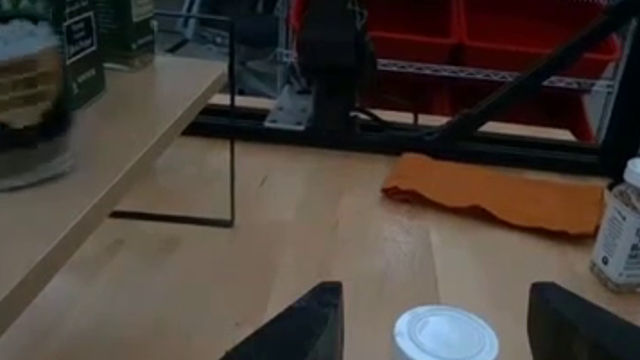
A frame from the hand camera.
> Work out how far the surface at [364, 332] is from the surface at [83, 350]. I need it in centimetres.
18.4 cm
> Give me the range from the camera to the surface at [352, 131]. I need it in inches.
28.8 in
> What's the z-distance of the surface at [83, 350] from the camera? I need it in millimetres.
381 mm
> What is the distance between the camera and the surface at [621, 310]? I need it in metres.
0.444 m
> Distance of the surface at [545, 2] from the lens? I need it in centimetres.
217.2 cm
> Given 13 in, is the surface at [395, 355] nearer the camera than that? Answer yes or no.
yes
